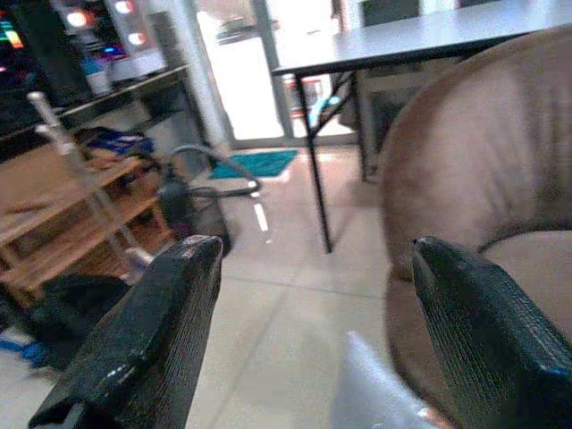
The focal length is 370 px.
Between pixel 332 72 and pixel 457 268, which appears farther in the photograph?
pixel 332 72

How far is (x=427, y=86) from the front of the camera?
2.398 ft

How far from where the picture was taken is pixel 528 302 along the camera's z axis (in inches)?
2.64

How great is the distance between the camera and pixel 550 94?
66.9 cm

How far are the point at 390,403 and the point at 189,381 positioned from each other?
55.1 centimetres

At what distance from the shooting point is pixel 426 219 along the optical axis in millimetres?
626

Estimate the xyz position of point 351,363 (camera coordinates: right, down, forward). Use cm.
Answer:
(10.6, 24.8, 61.3)

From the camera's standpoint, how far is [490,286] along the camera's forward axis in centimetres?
7.2

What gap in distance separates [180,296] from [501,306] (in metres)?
0.06

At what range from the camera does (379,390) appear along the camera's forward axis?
1.840ft

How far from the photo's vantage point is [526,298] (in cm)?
6.9

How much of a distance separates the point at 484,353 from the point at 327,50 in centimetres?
123.2

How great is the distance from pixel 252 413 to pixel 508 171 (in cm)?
82.2

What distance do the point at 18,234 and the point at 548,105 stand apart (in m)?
1.43

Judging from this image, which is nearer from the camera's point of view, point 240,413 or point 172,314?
point 172,314

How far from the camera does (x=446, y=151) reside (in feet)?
2.10

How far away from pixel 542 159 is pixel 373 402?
548 millimetres

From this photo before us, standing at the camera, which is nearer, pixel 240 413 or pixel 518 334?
pixel 518 334

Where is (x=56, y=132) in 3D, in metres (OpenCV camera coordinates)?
(-0.667, -0.243, 1.028)

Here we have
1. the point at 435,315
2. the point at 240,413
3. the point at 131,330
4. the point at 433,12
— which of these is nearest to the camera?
the point at 131,330

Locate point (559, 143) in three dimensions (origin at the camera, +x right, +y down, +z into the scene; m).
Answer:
(0.506, -0.139, 0.673)

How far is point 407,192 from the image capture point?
0.63m

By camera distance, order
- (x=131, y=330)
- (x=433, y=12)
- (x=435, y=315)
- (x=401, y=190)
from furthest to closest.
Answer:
(x=433, y=12) → (x=401, y=190) → (x=435, y=315) → (x=131, y=330)
